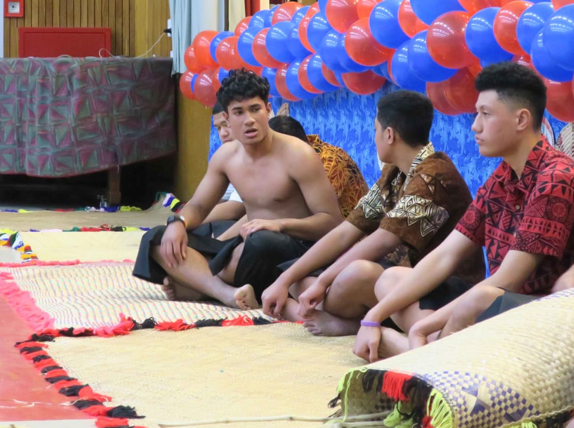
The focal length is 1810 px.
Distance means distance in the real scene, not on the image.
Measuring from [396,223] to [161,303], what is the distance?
1.73 metres

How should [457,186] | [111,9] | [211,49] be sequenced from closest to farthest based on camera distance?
1. [457,186]
2. [211,49]
3. [111,9]

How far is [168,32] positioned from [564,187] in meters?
11.3

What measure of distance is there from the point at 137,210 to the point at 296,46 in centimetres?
576

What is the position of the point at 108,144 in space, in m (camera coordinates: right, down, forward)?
(-1.42, -0.55, 14.42)

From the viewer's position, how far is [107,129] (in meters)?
14.4

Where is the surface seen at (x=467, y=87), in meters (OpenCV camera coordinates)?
(0.64, -0.45, 6.45)

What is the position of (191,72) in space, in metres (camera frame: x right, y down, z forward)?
(-0.65, -0.97, 12.41)

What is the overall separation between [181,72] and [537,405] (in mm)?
11129

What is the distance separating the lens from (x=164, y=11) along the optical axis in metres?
16.2

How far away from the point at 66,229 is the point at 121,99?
2628 mm

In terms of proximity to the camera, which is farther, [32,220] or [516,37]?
[32,220]

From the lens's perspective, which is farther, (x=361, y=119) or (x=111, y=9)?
(x=111, y=9)

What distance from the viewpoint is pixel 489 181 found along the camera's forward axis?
506 cm

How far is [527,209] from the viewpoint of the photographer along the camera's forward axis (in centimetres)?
463

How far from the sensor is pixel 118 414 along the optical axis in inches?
168

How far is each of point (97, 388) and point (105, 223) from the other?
8.09 metres

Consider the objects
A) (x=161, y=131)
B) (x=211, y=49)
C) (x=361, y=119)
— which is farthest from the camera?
(x=161, y=131)

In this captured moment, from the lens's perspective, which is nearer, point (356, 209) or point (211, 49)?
point (356, 209)

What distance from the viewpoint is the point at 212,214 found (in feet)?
28.5

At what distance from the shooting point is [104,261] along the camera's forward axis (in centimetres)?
944

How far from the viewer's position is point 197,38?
11.9 m

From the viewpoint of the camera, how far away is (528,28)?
206 inches
